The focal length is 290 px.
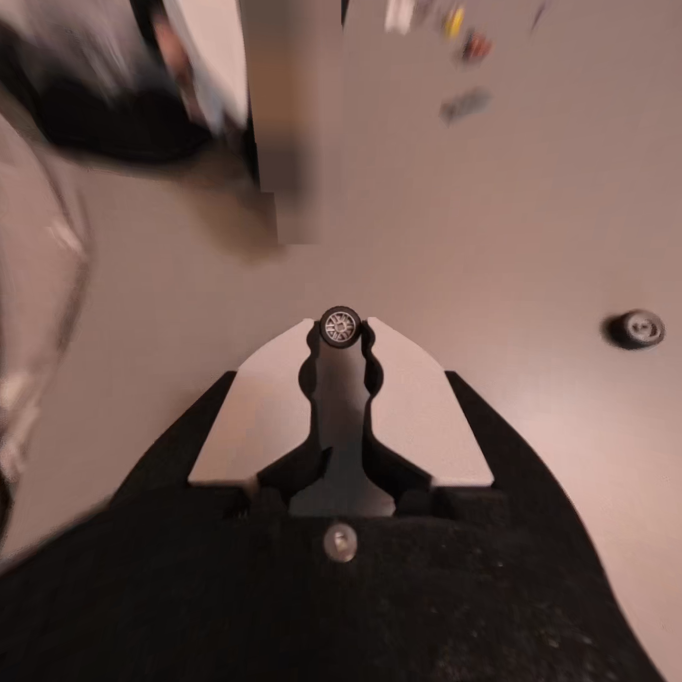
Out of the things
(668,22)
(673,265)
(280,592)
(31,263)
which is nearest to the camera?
(280,592)

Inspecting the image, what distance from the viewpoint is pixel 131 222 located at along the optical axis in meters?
0.231

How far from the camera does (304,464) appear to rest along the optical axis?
2.81 inches

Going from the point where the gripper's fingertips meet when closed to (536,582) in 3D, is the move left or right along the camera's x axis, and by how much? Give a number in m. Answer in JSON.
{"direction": "right", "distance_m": 0.031}

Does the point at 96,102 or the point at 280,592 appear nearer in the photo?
the point at 280,592

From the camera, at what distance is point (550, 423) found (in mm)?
155

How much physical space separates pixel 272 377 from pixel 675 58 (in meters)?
0.365

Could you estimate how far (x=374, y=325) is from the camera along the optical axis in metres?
0.120

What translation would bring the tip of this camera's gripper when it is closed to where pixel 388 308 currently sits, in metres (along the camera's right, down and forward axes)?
(0.031, -0.013, 0.041)

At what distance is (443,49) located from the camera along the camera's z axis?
24.0 cm

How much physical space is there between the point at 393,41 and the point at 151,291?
0.294 metres

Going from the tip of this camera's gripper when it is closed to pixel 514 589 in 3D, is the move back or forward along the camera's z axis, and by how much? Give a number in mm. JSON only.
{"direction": "back", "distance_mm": 100}

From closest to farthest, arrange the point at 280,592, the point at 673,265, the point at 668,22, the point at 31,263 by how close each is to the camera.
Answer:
1. the point at 280,592
2. the point at 673,265
3. the point at 31,263
4. the point at 668,22

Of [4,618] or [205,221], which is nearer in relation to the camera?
[4,618]

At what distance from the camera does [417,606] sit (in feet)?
0.139

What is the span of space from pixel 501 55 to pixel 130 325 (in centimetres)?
35.7

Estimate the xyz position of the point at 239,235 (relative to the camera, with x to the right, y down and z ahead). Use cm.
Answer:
(-7.6, -7.9, 21.5)

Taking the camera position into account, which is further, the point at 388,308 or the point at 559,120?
the point at 559,120

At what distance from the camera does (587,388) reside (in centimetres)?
15.8

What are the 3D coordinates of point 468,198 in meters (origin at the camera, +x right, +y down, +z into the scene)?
(0.089, -0.099, 0.200)

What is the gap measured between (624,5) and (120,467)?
1.660ft

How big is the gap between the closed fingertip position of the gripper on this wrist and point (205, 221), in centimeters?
15.6

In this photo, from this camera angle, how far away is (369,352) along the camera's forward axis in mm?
104

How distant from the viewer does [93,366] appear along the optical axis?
0.199m

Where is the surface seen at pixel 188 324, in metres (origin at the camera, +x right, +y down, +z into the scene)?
(-0.107, -0.011, 0.200)

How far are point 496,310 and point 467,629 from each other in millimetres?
168

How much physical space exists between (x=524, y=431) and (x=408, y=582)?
0.468ft
